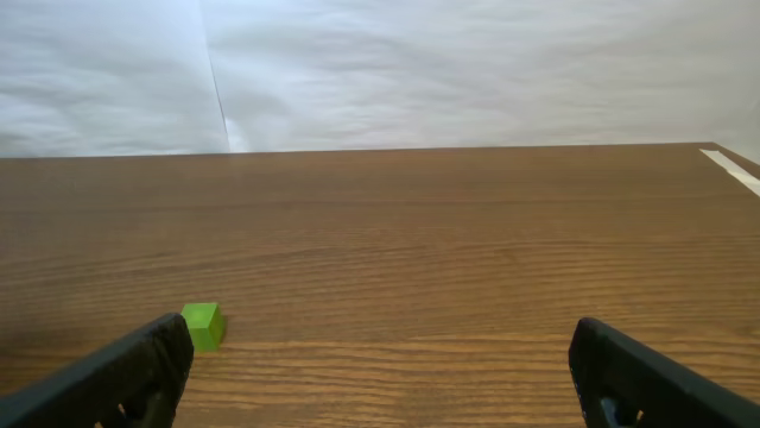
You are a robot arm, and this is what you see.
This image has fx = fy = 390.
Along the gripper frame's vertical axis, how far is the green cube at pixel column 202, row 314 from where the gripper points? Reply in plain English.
The TCP, moving up or down in the end effector's frame to center on the green cube at pixel column 202, row 314, needs to go 137 mm down.

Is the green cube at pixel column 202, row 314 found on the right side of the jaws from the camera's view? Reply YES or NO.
NO

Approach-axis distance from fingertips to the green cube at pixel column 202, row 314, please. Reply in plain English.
Along where the gripper points, the separation between its tips and the green cube at pixel column 202, row 314 is 156 mm.

